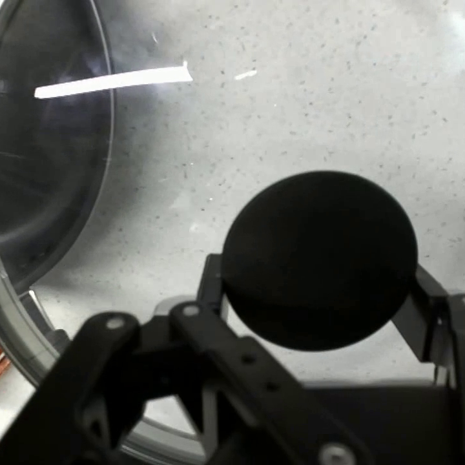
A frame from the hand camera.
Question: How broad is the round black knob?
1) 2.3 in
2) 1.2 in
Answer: 1)

